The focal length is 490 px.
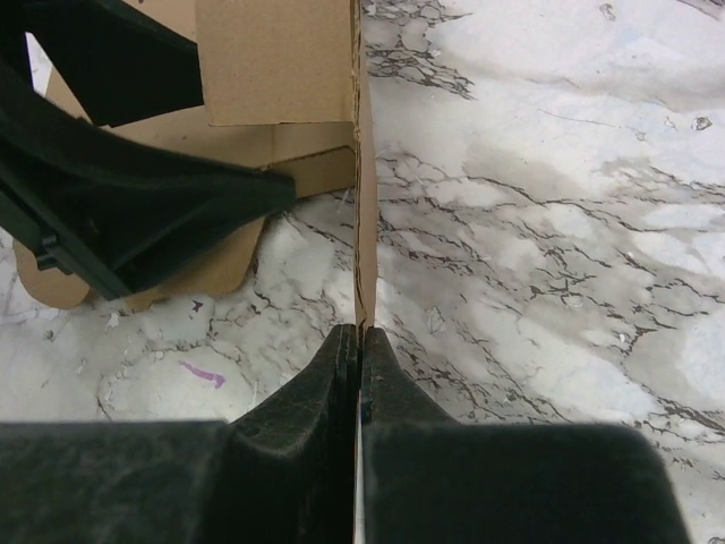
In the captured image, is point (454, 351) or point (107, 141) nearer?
point (107, 141)

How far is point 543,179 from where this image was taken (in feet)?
0.712

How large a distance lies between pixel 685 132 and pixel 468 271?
0.114m

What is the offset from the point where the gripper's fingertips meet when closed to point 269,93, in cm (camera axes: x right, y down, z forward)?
(-2.9, -7.4, 0.2)

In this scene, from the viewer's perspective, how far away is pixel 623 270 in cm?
19.3

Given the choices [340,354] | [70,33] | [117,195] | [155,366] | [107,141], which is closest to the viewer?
[340,354]

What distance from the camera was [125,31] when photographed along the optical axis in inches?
7.83

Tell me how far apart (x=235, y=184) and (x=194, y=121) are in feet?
0.272

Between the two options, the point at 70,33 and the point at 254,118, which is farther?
the point at 70,33

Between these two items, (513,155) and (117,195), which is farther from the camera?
(513,155)

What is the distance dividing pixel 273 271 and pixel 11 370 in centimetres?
14.5

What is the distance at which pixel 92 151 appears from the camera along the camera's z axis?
14.2cm

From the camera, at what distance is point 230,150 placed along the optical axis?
0.784 ft

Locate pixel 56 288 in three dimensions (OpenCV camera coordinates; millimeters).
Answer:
(-157, 8, 256)

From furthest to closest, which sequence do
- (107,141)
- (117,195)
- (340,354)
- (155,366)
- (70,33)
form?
1. (155,366)
2. (70,33)
3. (117,195)
4. (107,141)
5. (340,354)

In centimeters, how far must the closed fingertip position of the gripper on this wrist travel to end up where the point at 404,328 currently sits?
6.1

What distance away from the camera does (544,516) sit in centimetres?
2.9

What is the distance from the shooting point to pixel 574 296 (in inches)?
7.64

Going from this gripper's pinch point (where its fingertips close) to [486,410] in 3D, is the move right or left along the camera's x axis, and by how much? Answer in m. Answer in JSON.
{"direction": "right", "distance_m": 0.048}

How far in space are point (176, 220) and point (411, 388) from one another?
0.128 meters

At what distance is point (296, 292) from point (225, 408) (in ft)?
0.193

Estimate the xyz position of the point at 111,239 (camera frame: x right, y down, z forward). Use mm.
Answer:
(-92, -12, 182)

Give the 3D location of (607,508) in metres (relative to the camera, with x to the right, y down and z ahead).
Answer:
(0.015, 0.014, 0.029)

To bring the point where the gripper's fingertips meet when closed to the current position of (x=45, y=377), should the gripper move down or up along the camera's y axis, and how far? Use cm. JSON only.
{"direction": "down", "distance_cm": 3.2}

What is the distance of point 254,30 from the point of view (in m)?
0.147

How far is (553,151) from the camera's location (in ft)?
0.725
